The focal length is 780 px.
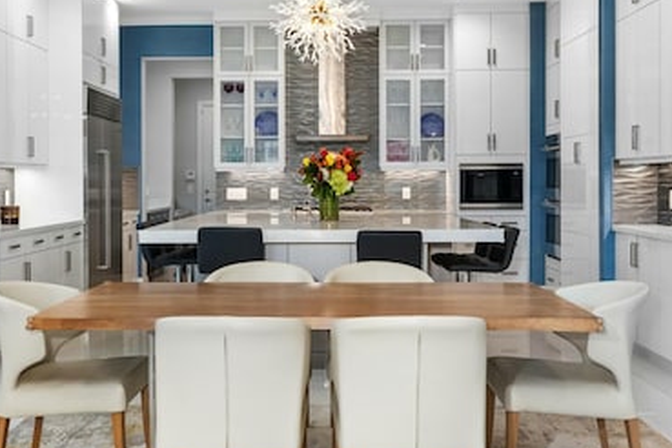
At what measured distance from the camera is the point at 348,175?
4.97 metres

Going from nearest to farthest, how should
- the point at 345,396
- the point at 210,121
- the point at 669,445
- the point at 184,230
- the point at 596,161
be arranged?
the point at 345,396 < the point at 669,445 < the point at 184,230 < the point at 596,161 < the point at 210,121

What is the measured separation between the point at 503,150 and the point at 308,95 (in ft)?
6.61

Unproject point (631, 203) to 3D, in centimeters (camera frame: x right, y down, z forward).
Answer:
(198, -14, 534)

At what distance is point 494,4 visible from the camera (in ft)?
24.5

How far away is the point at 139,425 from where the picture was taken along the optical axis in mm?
3665

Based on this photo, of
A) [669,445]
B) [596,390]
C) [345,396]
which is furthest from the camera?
[669,445]

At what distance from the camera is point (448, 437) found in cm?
232

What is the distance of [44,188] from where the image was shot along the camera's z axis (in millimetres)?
6296

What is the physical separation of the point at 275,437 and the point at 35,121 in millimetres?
4478

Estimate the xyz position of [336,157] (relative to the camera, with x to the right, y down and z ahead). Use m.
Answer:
(0.00, -0.42, 4.97)

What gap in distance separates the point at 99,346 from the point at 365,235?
220 cm

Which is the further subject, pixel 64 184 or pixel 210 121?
pixel 210 121

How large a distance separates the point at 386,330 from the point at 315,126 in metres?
5.91

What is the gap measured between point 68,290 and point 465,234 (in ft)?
6.96

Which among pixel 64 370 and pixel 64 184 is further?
pixel 64 184

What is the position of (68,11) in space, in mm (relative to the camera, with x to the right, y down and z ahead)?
(-2179, -1726, 6248)

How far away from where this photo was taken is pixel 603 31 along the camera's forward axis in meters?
5.30

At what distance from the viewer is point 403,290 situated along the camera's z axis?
122 inches

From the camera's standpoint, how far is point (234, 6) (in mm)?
7505

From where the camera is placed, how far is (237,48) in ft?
25.6

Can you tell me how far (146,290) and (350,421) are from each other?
114cm

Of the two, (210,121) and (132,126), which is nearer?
(132,126)
